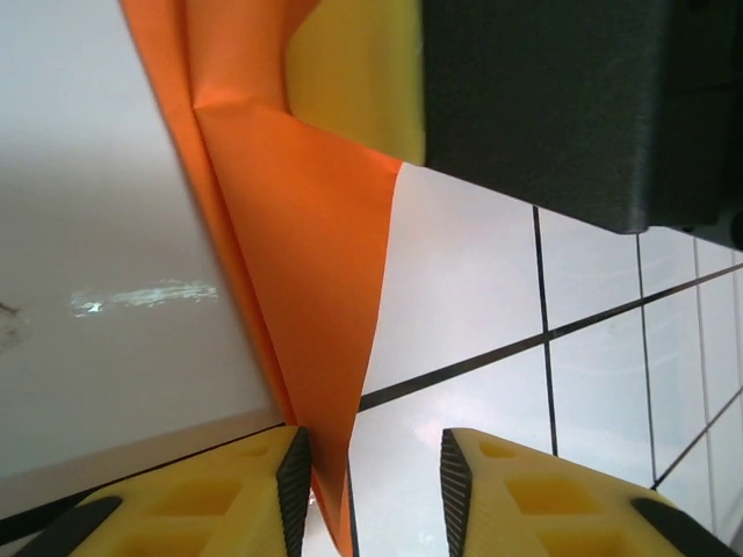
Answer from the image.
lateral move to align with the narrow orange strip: Left 1.7 cm.
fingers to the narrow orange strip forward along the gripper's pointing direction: 2.4 cm.
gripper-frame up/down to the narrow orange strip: Up 4.5 cm.
